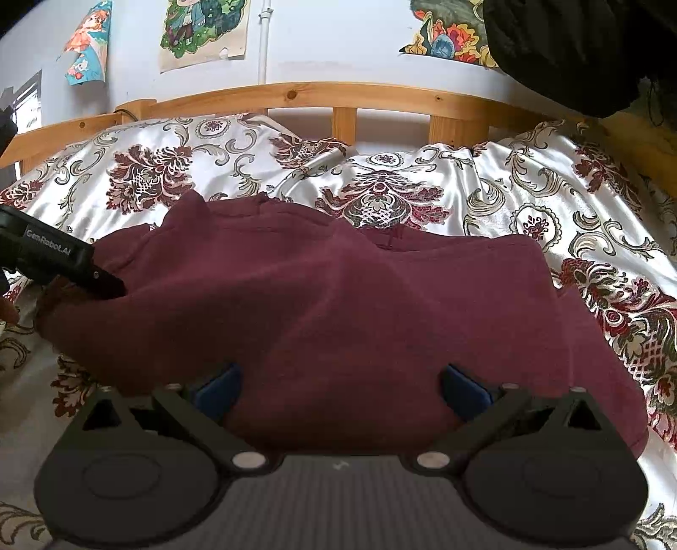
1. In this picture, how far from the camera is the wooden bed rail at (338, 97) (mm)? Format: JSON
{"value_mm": 531}
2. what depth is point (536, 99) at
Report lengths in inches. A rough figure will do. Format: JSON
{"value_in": 19}
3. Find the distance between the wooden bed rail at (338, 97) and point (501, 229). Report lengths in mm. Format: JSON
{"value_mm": 418}
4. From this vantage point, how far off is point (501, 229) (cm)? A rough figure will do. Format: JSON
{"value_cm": 32}
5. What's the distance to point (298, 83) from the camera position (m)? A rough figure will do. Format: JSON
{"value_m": 0.53}
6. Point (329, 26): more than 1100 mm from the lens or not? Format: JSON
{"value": false}
